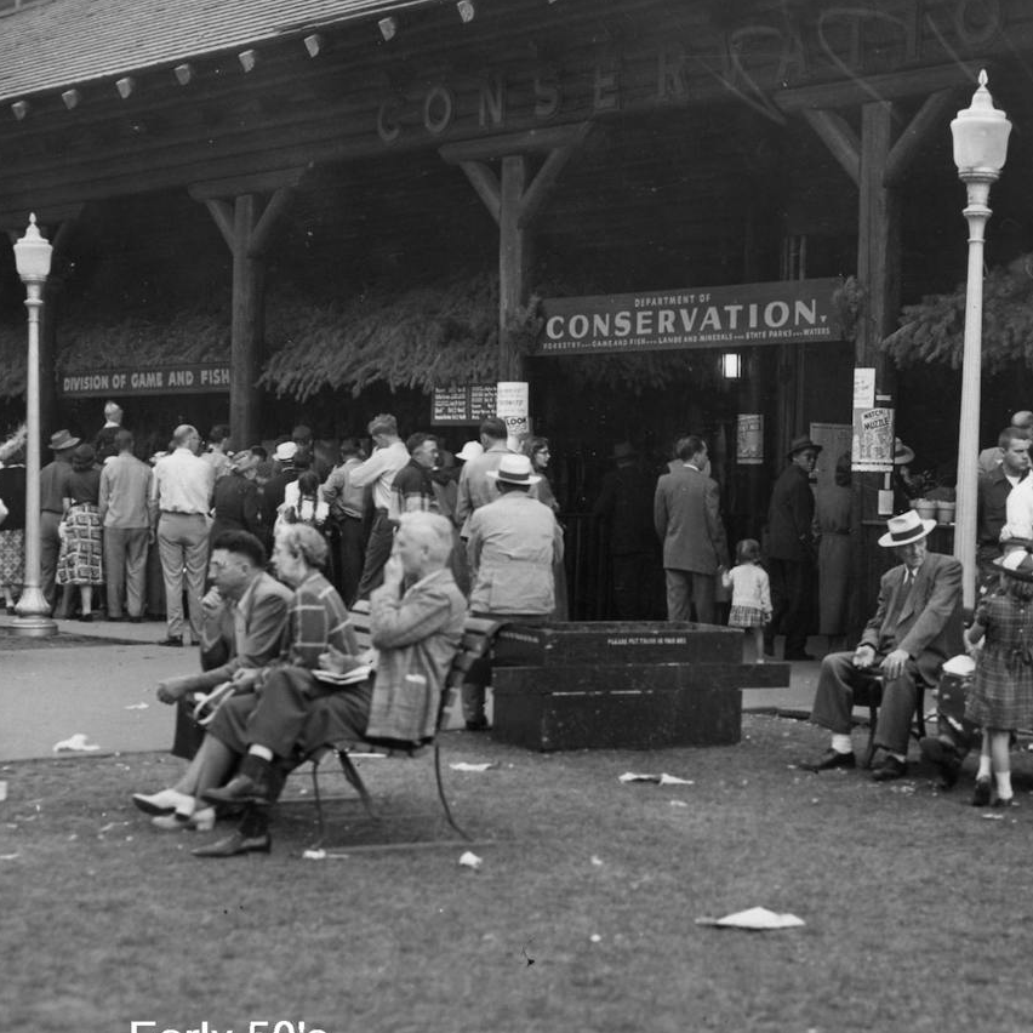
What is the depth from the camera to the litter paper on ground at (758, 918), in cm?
765.2
